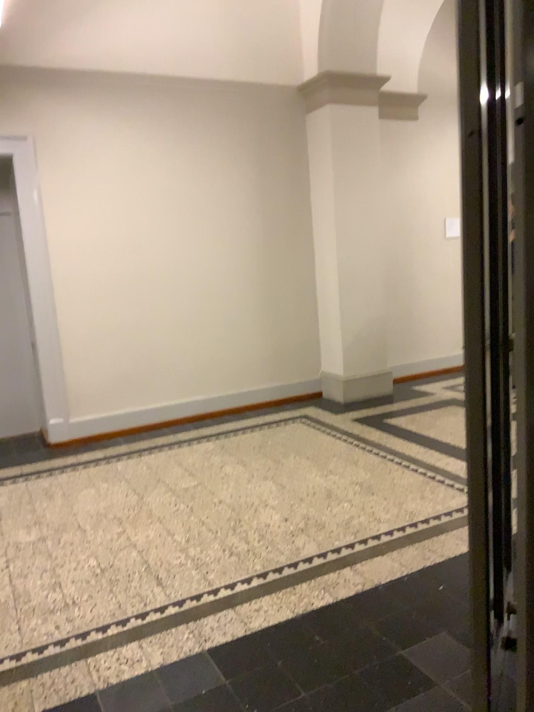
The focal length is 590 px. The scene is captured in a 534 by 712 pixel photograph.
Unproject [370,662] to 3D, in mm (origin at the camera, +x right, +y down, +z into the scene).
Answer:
(362, 1092, 2061)

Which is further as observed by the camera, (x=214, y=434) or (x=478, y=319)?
(x=214, y=434)

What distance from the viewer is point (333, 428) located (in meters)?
4.86

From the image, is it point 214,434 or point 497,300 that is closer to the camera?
point 497,300

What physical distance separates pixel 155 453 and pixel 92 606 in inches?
80.3

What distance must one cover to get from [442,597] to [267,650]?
2.53 feet

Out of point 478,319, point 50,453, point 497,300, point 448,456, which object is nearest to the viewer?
point 478,319

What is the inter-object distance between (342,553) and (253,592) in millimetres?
516

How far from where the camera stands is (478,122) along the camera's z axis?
1.53 m

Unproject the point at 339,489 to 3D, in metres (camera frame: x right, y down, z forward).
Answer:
(0.45, 0.86, 3.62)

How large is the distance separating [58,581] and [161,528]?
63cm

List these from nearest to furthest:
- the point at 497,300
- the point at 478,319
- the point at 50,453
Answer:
the point at 478,319, the point at 497,300, the point at 50,453

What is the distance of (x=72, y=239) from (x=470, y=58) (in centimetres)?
409

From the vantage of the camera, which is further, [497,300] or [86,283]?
[86,283]

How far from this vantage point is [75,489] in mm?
3908

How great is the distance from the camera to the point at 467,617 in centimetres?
221

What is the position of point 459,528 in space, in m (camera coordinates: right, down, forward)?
(0.99, 0.92, 3.03)

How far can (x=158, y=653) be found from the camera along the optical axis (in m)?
2.19

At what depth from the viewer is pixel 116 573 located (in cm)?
280

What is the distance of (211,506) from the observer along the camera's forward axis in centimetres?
349

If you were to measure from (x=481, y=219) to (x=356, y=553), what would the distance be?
1.80m

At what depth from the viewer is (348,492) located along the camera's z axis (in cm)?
357

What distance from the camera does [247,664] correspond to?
2.08m
